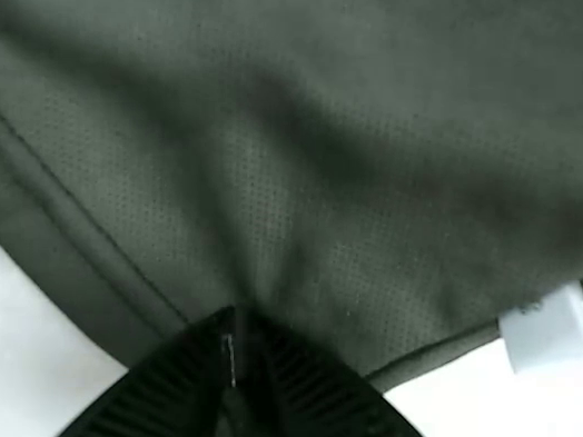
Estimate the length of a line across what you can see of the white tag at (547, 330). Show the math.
True size ≈ 1.4 cm
Endpoints: (538, 303), (558, 363)
Size in the image = √((558 − 538)² + (363 − 303)²) = 63 px
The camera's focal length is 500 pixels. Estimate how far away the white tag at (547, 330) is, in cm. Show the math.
Distance from the camera = focal length × true size / size in the image = 500 × 1.4 / 63 = 11.1 cm
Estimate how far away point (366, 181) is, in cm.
11.2
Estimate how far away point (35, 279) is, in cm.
12.5
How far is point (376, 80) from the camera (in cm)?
10.6
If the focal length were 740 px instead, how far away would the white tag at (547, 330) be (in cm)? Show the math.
Distance from the camera = focal length × true size / size in the image = 740 × 1.4 / 63 = 16.4 cm
